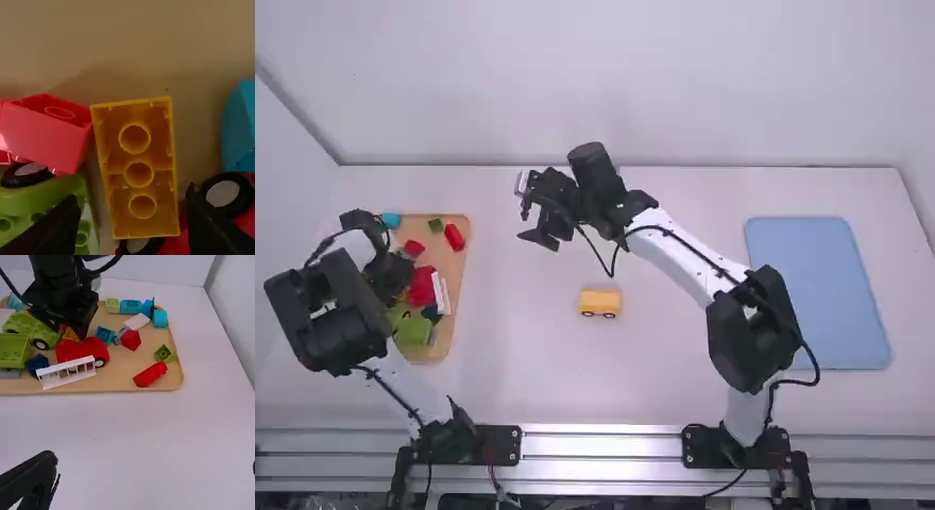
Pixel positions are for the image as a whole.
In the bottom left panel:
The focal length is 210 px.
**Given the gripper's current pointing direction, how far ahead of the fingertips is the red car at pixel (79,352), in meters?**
0.309 m.

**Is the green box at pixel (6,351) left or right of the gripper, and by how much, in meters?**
0.268 m to the left.

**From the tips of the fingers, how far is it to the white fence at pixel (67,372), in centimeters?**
31.9 cm.

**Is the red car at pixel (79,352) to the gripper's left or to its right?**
Left.

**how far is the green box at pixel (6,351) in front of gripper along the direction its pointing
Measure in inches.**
11.3 in.

